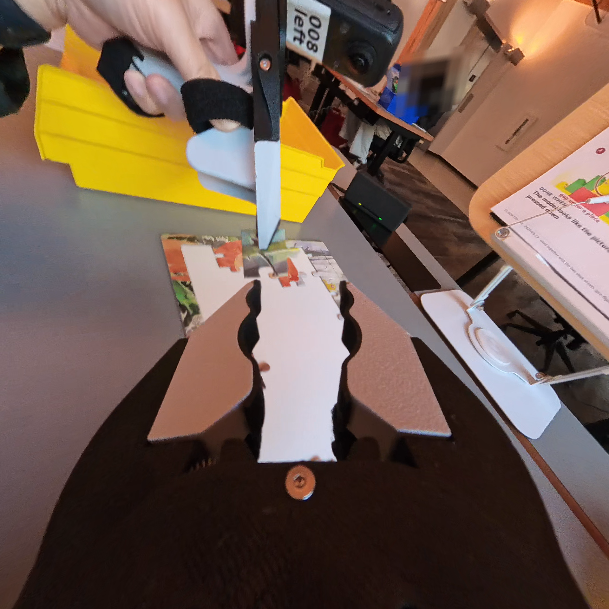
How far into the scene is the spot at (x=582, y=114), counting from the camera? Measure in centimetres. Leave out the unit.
28.0
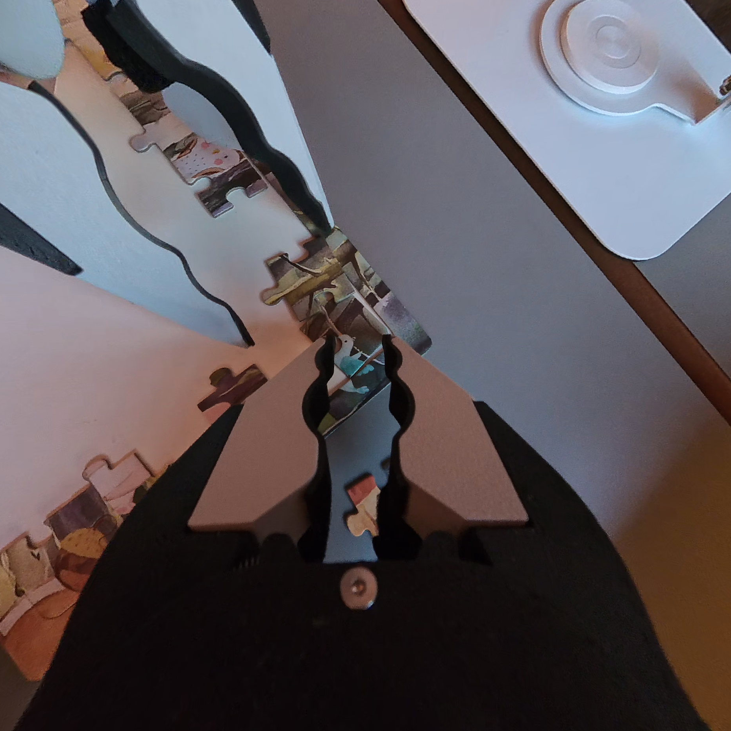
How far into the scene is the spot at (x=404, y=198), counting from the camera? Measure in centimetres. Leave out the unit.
17.1
